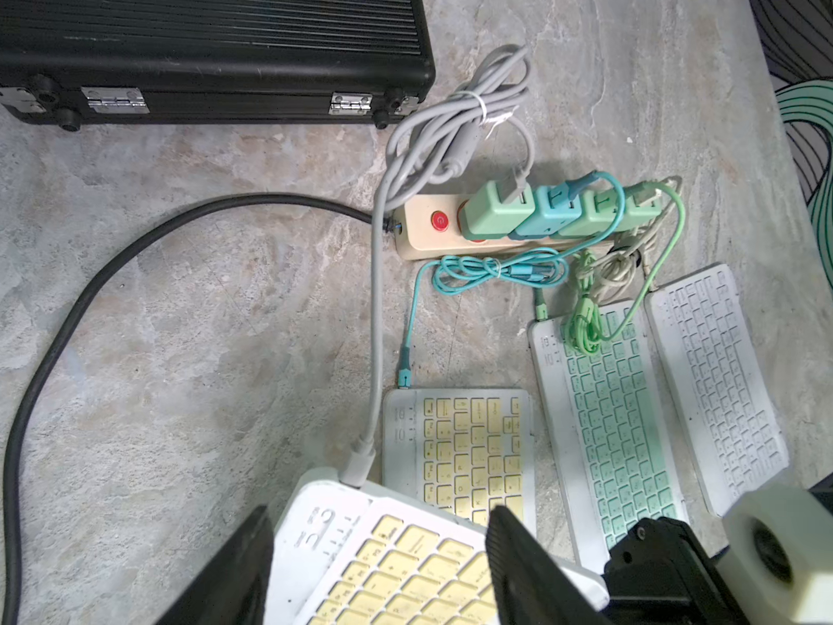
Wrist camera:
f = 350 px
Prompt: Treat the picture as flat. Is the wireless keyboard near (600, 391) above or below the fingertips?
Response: above

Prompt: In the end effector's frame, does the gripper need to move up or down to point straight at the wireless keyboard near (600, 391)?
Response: down

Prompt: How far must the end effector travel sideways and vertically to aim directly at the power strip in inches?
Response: right: 1.7 in; up: 0.4 in

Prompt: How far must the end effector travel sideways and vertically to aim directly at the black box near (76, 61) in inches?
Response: left: 7.1 in; up: 4.8 in

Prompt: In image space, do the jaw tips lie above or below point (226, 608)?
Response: above

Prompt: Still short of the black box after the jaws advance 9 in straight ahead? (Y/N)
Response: N

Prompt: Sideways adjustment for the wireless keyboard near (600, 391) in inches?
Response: right: 9.1 in

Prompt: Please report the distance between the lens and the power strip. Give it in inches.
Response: 11.8 in

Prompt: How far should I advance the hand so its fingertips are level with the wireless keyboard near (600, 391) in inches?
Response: 9.1 in

